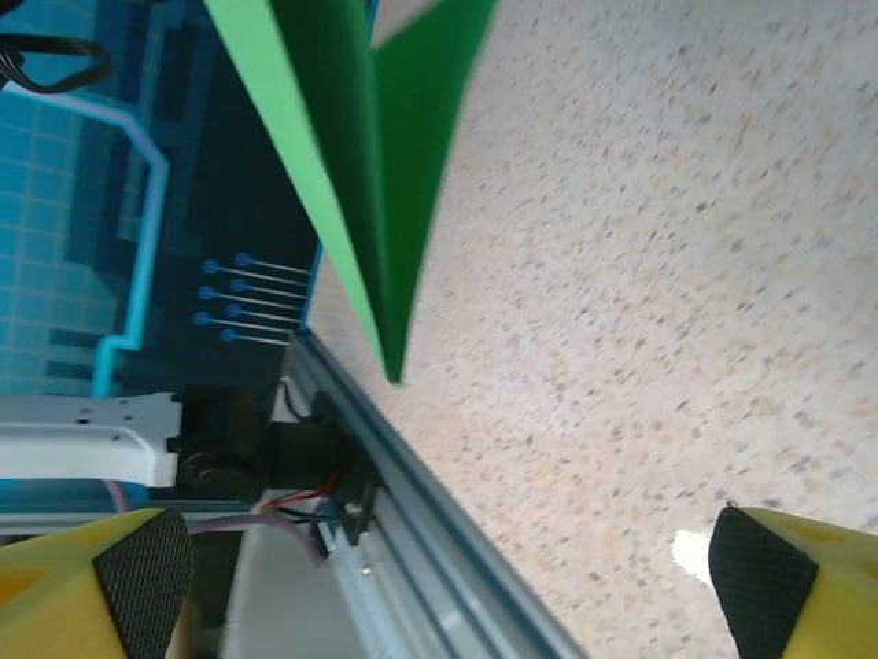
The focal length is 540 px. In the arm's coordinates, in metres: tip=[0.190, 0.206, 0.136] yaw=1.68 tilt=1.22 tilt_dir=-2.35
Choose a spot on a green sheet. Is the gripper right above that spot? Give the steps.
Green sheet: pixel (358, 117)
Where the gripper would land: (841, 531)
Gap right in the picture ≈ 0.015 m (measured parallel to the ground, though from here the point appears left of the landing spot)
Gap up in the picture ≈ 0.069 m
Picture right, in the arm's axes = (cos(yaw), sin(yaw)) = (cos(1.68), sin(1.68)) = (-0.109, 0.994)
Picture up, in the arm's axes = (-sin(yaw), cos(yaw)) = (-0.994, -0.109)
Move = gap right × picture right + gap up × picture up = 0.015 × (-0.109, 0.994) + 0.069 × (-0.994, -0.109) = (-0.070, 0.007) m
Target = tip + move = (0.190, 0.206) + (-0.070, 0.007) = (0.120, 0.213) m
Length of the move = √((-0.070)² + 0.007²) = 0.070 m
Lined up (within 0.02 m)? 0.070 ≥ 0.02, so no
